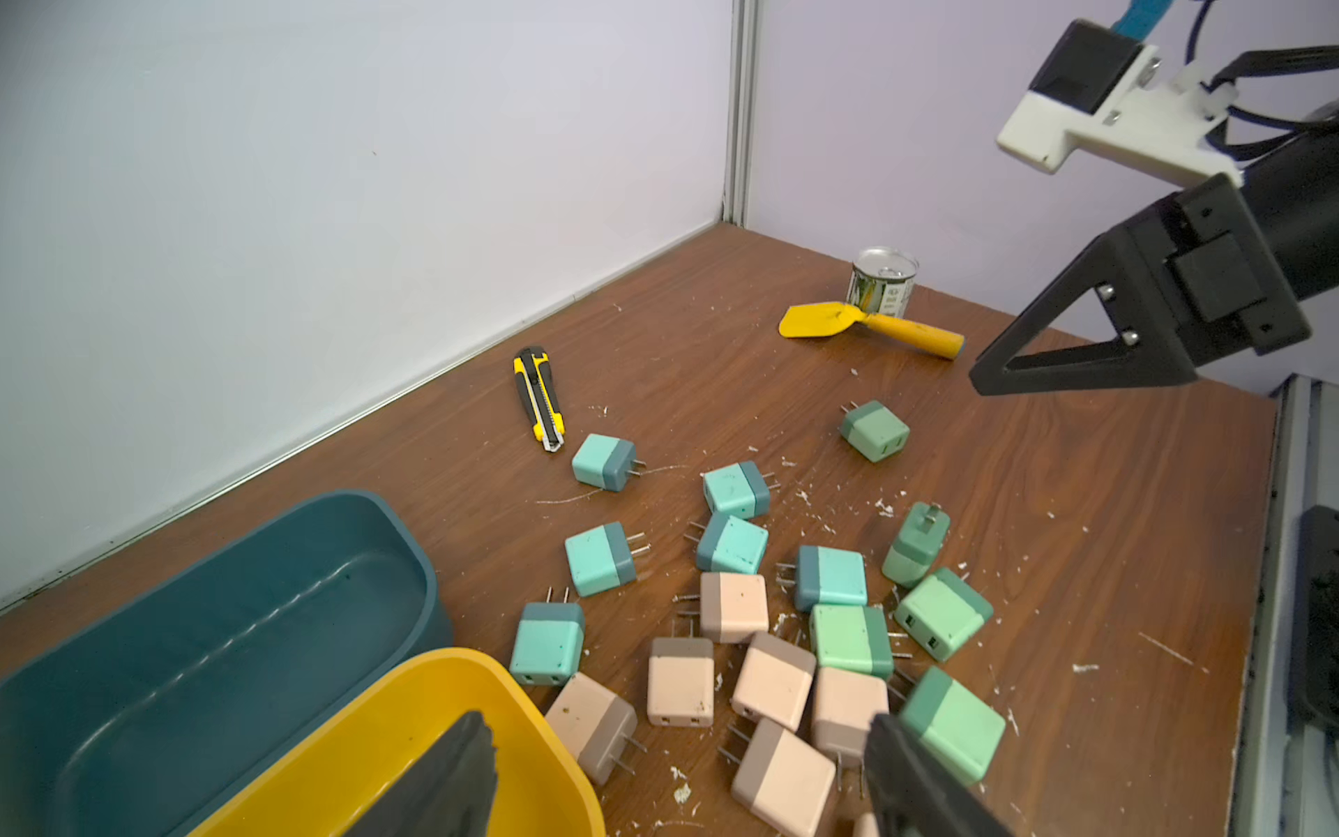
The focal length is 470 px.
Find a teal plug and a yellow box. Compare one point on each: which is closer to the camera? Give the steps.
Teal plug: pixel (918, 545), depth ~ 32.7 cm
Yellow box: pixel (314, 794), depth ~ 24.7 cm
Compare the depths: 24.7 < 32.7
Closer: yellow box
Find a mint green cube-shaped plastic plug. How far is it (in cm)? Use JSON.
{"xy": [946, 716], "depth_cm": 26.9}
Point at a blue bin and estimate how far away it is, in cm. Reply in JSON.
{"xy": [155, 713], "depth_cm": 31.3}
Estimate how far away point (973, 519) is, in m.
0.389
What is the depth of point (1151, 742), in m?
0.283
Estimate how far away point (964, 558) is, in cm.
36.7
